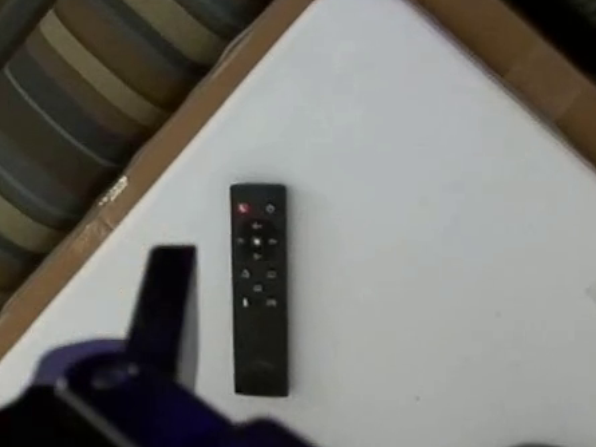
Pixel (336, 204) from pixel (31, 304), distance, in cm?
Pixel (336, 204) and pixel (31, 304) sit about 25.2 centimetres from each other.
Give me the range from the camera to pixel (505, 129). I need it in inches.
From the lens, pixel (505, 129) is about 25.3 inches away.
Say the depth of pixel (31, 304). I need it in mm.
The range from the camera to pixel (31, 304) is 747 millimetres.
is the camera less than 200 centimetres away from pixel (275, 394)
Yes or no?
yes
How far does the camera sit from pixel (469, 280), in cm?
Measured from the camera, pixel (469, 280) is 66.8 centimetres away.
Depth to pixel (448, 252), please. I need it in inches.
Relative to the camera, pixel (448, 252) sits at a depth of 26.2 inches.
